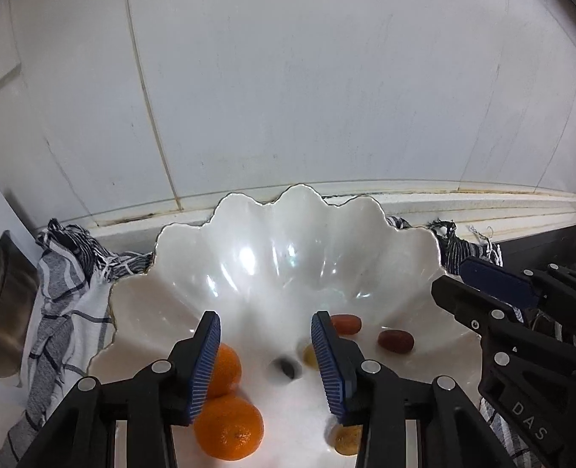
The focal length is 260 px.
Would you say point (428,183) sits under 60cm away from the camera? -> yep
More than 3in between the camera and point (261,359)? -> yep
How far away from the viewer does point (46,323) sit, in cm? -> about 16.6cm
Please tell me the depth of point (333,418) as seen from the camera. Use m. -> about 0.159m
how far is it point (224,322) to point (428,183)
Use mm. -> about 274mm
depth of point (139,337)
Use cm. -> about 15.4cm
